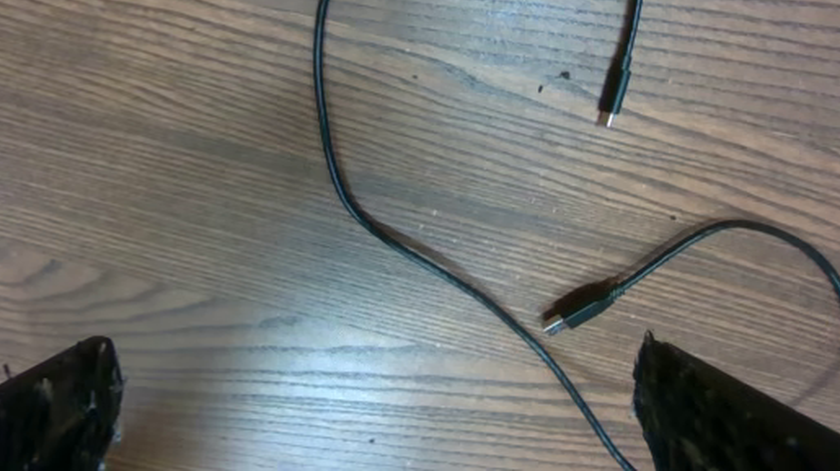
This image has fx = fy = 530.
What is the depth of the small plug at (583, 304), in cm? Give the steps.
True size ~ 4.4 cm
Edges: (545, 324), (617, 288)
Size in pixels = sqrt((617 - 545)**2 + (324 - 288)**2) = 80 px
Depth = focal length * true size / size in pixels = 530 * 4.4 / 80 = 29.1 cm
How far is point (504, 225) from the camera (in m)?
0.292
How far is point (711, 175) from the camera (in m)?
0.282
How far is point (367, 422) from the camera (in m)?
0.323
